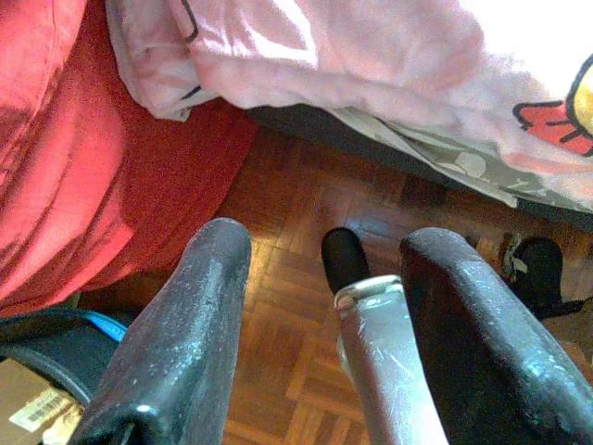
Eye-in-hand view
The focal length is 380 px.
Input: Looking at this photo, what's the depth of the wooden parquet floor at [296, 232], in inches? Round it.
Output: 27
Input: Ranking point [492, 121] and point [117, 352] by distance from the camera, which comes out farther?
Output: point [492, 121]
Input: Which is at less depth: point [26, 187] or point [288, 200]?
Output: point [26, 187]
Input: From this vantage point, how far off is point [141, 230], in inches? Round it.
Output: 18
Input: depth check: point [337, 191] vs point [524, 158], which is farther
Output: point [337, 191]
